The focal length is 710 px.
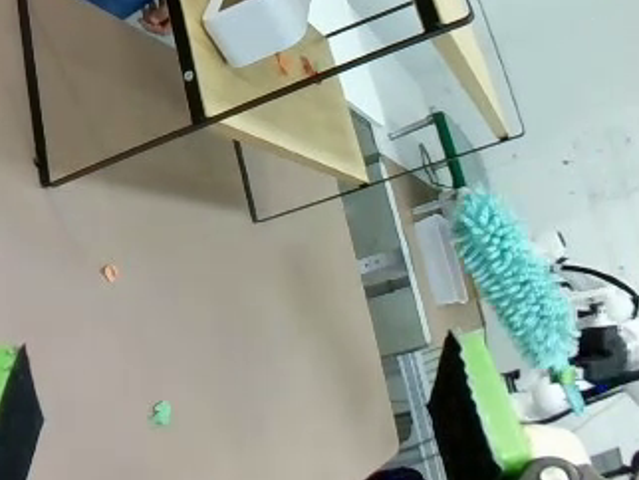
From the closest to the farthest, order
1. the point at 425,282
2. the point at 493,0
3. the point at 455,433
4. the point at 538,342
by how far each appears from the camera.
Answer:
1. the point at 455,433
2. the point at 538,342
3. the point at 425,282
4. the point at 493,0

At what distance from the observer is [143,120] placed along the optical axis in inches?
28.55

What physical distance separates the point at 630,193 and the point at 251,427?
10.275 ft

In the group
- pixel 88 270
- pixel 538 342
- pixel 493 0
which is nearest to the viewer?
pixel 88 270

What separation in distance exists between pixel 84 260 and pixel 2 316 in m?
0.12

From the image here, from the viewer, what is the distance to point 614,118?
347.6cm

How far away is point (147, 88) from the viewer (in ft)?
2.48

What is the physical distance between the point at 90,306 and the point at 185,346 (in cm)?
14.1

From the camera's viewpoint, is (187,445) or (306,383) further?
(306,383)

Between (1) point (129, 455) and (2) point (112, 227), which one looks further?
(2) point (112, 227)

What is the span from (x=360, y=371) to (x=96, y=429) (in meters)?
0.66

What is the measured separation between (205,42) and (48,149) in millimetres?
159

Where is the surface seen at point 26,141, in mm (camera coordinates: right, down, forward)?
(-231, -76, 530)

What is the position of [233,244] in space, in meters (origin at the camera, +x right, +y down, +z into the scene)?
(-0.101, 0.006, 0.839)

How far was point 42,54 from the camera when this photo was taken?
58.4 centimetres

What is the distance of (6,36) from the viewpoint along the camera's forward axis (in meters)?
0.54

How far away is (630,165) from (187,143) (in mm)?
3135

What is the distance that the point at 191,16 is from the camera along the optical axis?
50.9 centimetres

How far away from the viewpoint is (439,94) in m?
2.96

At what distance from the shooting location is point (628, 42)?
3519 mm

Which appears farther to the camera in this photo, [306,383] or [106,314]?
[306,383]

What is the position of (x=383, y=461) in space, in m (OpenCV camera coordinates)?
(0.108, 0.352, 1.108)

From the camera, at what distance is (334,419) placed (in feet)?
3.19
